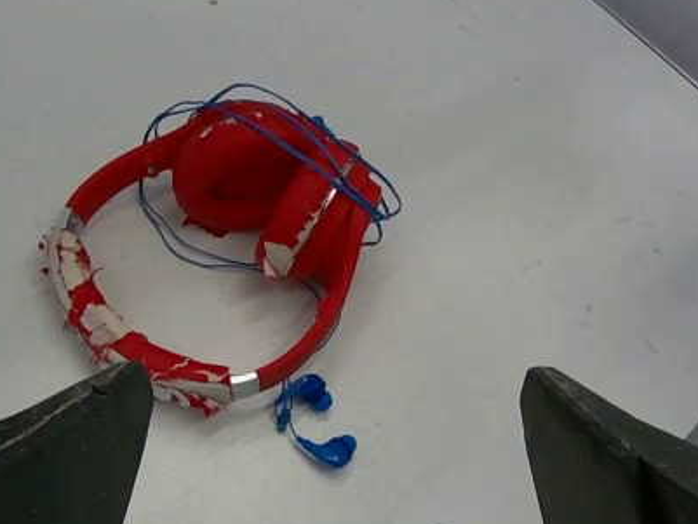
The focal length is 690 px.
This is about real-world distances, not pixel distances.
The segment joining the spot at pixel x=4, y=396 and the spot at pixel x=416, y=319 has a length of 24.3 cm.
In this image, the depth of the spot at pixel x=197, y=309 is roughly 40.5 cm.
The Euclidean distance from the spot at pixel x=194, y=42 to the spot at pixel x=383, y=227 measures 20.8 cm.
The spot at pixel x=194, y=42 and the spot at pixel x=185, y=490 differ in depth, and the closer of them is the spot at pixel x=185, y=490.
